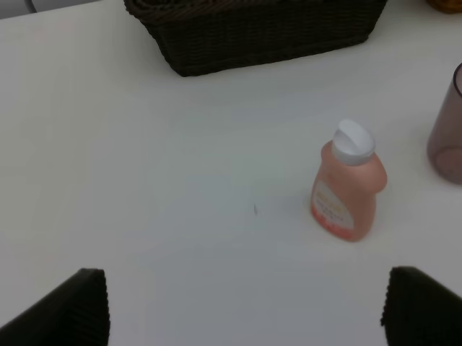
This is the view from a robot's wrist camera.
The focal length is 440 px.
[request] To the gripper's fingertips, which is closer: the cup or the dark basket located at (253, 37)?
[reply] The cup.
[request] Relative to the dark basket located at (253, 37), how far left/right, up/down and forward/back is the bottle located at (348, 184), using the camera's directions? Use mm. No need to be exact.
[reply] 62 millimetres to the right, 151 millimetres down, 149 millimetres back.
